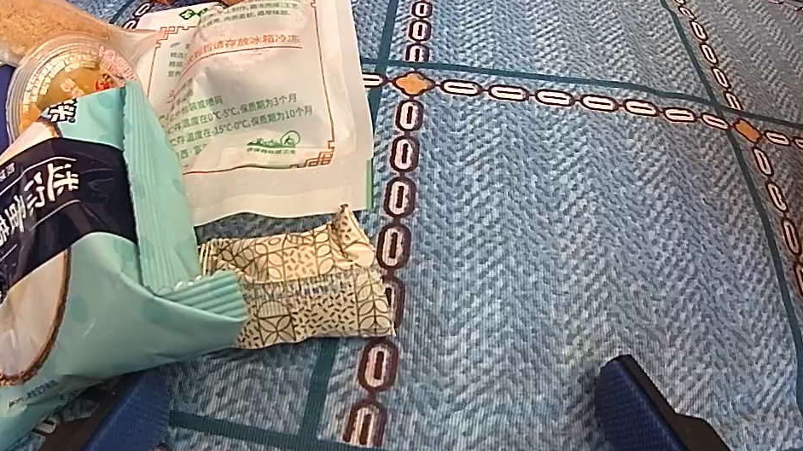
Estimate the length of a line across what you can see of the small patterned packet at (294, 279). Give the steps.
Real size ≈ 2.3 cm
Opposite edges: (284, 233), (308, 338)
Size in pixels = √((308 - 284)² + (338 - 233)²) = 108 px
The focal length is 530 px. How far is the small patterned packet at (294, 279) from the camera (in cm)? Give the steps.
Distance from the camera = focal length × real size / size in pixels = 530 × 2.3 / 108 = 11.3 cm
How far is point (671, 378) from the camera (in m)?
0.106
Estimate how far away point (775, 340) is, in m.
0.107
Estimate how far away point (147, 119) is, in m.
0.107
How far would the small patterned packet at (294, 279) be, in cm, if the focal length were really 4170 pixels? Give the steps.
Distance from the camera = focal length × real size / size in pixels = 4170 × 2.3 / 108 = 88.8 cm
